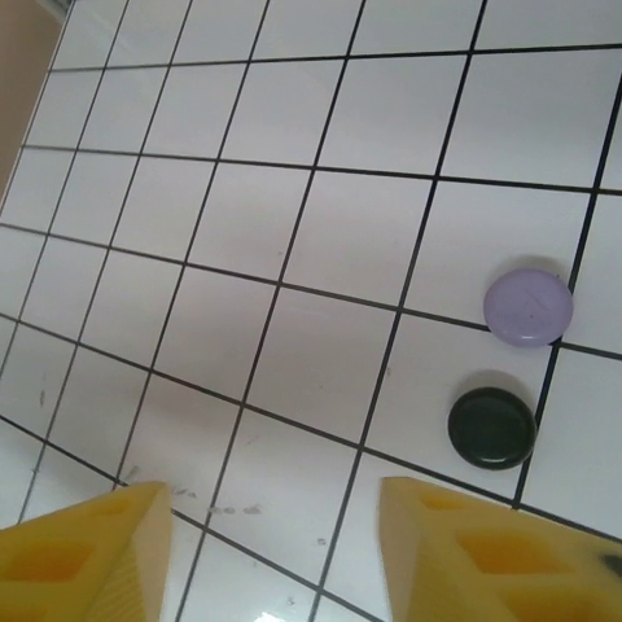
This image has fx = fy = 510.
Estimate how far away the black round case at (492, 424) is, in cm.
30.9
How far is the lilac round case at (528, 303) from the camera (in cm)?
31.2
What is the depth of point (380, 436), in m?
0.350
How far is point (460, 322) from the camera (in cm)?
34.1
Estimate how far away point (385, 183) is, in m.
0.387
